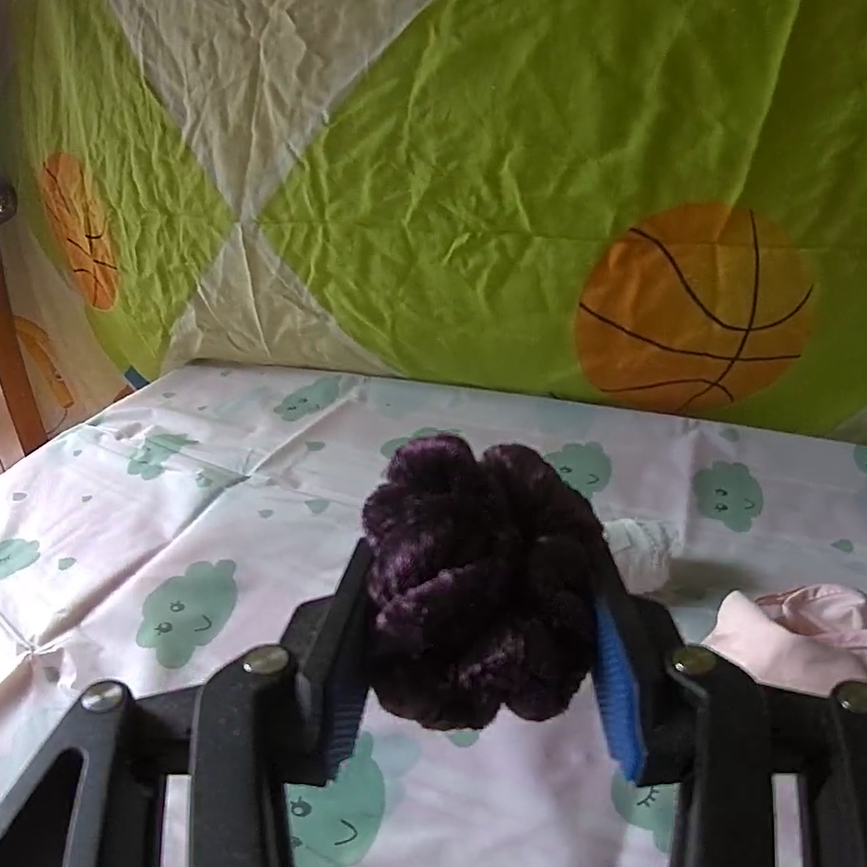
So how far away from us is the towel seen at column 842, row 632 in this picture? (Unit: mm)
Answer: 171 mm
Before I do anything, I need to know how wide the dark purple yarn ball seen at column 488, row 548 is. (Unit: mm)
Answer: 40 mm
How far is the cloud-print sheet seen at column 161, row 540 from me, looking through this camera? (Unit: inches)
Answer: 10.4 in
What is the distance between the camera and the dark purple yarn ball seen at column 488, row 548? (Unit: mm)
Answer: 98 mm
